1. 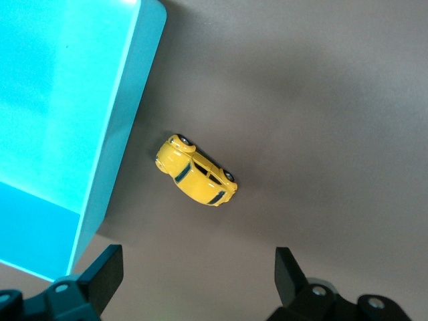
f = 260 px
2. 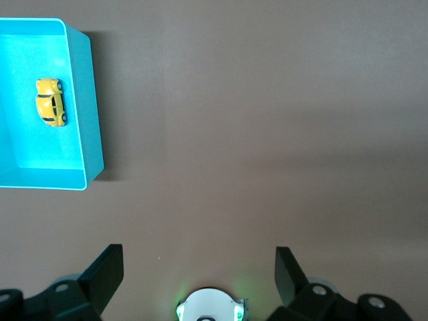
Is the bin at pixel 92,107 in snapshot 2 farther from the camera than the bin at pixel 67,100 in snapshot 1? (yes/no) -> yes
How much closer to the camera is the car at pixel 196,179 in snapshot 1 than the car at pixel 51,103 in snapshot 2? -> 25.4 centimetres
